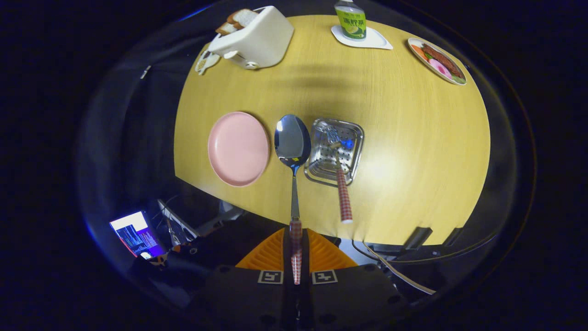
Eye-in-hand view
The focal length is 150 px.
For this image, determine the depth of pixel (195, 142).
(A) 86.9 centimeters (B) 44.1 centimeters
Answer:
B
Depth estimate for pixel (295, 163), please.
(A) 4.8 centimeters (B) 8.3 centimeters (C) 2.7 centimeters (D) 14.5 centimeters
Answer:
D
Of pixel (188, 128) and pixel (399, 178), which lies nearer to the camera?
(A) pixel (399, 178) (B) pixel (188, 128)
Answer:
A
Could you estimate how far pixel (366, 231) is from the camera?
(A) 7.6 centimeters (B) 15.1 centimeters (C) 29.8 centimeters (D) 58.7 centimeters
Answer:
C
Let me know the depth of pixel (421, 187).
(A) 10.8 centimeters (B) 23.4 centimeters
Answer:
B
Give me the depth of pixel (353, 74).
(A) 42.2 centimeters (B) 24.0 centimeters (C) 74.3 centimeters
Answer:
B
